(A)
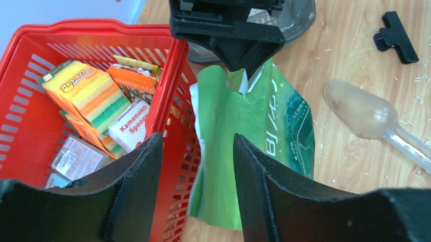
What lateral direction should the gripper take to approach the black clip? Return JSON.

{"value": "right"}

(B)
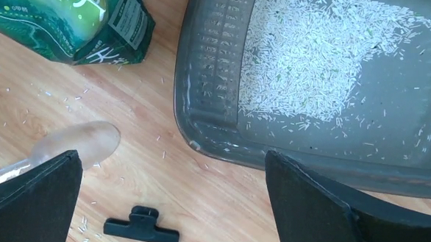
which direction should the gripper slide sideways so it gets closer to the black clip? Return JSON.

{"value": "left"}

